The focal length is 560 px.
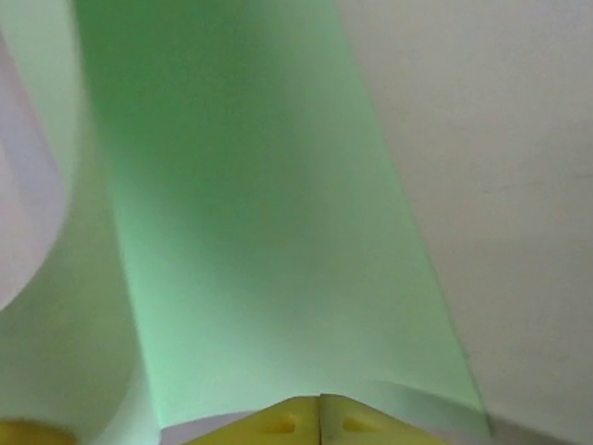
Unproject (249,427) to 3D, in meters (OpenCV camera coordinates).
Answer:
(-0.007, 0.029, 0.079)

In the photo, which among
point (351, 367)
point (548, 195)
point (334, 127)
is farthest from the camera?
point (351, 367)

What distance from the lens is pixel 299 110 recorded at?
3.58 inches

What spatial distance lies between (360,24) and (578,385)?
2.32 inches

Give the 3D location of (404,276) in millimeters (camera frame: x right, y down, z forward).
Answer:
(18, 9, 92)

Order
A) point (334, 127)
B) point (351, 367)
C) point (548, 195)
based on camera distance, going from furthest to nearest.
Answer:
point (351, 367), point (334, 127), point (548, 195)

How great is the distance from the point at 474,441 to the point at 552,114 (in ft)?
0.20

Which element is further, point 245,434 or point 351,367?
point 351,367

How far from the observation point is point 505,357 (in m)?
0.08

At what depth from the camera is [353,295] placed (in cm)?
10.2

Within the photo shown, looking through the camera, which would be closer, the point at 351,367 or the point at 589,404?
the point at 589,404

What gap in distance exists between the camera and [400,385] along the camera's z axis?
4.05 inches

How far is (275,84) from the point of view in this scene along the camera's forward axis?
0.09 metres

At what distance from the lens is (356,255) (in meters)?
0.10

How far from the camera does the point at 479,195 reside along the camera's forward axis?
0.08m

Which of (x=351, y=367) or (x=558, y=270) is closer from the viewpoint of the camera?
(x=558, y=270)

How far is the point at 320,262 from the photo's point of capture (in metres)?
0.10

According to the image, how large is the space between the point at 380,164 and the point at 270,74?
0.02m

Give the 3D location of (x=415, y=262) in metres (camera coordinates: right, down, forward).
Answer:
(0.019, 0.006, 0.089)

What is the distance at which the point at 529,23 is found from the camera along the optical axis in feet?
0.20

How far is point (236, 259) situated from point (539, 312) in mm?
59
